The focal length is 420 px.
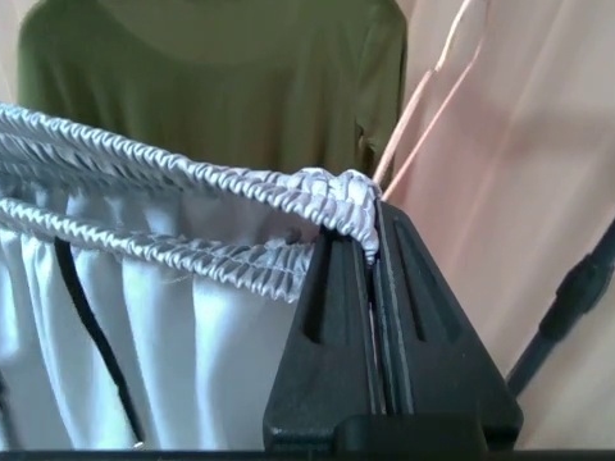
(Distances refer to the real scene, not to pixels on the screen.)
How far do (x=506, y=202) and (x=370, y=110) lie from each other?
242 mm

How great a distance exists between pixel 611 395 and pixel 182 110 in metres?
0.753

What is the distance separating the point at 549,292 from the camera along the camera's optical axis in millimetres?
602

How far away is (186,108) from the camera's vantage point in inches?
17.30

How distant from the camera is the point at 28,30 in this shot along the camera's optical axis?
365 millimetres

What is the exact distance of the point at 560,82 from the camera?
1.508ft

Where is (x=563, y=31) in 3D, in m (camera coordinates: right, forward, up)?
(0.277, 0.434, 0.216)

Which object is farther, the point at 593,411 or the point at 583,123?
the point at 593,411

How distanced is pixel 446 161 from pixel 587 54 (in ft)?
0.659

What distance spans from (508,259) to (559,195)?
0.405ft

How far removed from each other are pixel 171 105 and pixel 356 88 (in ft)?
0.645

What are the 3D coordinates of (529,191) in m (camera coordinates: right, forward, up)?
(0.296, 0.539, 0.052)

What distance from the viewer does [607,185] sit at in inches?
19.24

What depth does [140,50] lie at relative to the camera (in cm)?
40.1

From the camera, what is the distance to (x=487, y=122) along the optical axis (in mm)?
520

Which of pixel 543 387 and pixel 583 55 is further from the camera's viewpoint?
pixel 543 387

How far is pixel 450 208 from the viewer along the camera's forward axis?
606 millimetres

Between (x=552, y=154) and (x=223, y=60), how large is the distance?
40.2 centimetres

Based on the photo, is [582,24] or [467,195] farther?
[467,195]

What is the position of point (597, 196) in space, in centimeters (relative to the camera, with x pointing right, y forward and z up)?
(36.3, 50.0, 4.2)

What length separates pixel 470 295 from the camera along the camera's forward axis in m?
0.671
